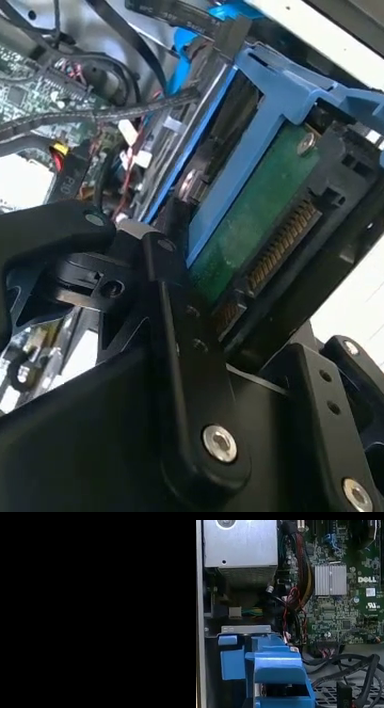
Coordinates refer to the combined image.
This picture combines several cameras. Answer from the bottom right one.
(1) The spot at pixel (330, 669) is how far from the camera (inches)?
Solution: About 14.6 inches
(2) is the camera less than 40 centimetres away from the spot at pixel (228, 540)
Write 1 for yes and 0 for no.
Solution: 1
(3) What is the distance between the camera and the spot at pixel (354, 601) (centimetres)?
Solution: About 36.8 centimetres
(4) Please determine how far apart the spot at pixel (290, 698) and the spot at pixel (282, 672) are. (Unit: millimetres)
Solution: About 11 millimetres
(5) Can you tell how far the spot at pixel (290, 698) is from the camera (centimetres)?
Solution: About 9.8 centimetres
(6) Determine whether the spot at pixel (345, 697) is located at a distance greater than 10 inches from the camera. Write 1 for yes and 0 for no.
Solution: 0
